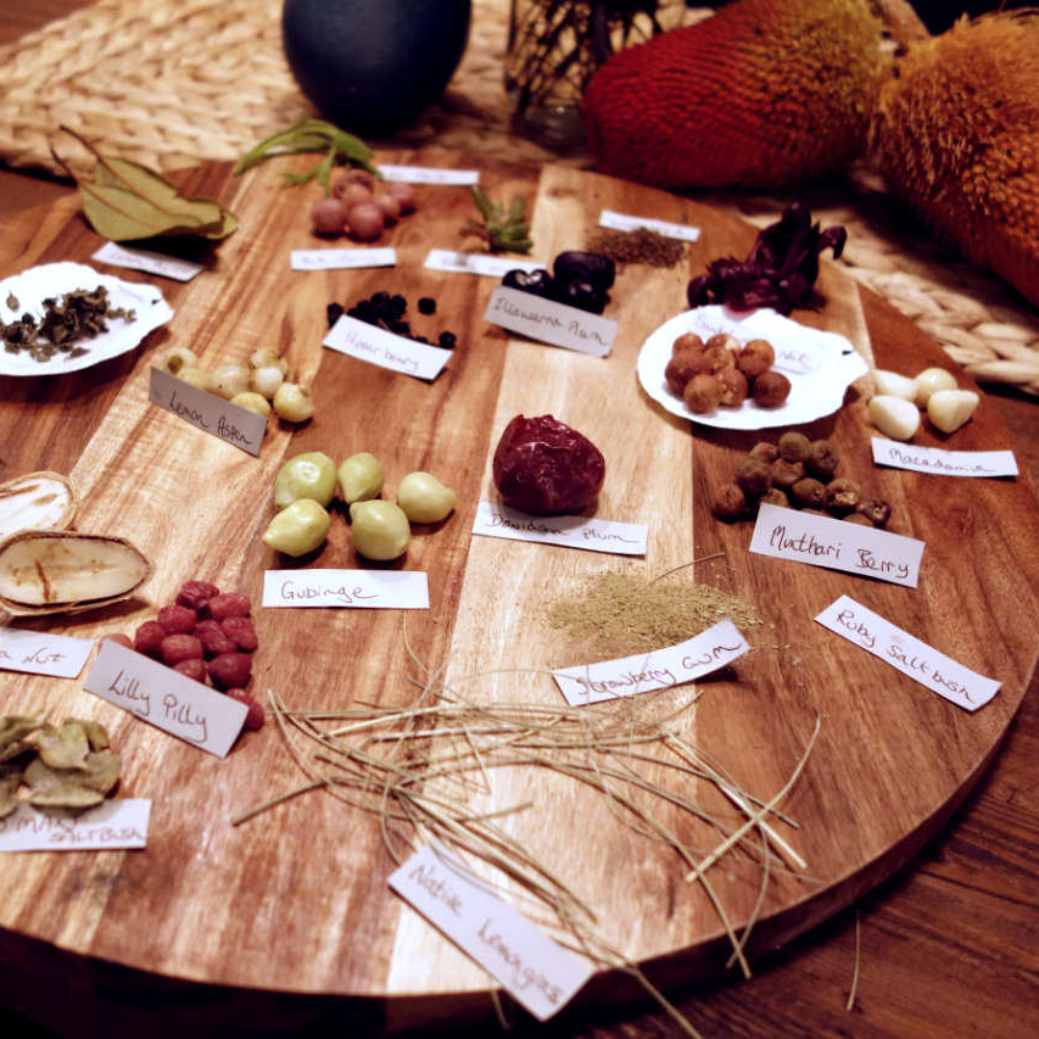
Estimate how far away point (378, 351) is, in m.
0.510
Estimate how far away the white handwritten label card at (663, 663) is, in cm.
37.7
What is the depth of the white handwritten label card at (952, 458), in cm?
45.8
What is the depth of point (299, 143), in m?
0.626
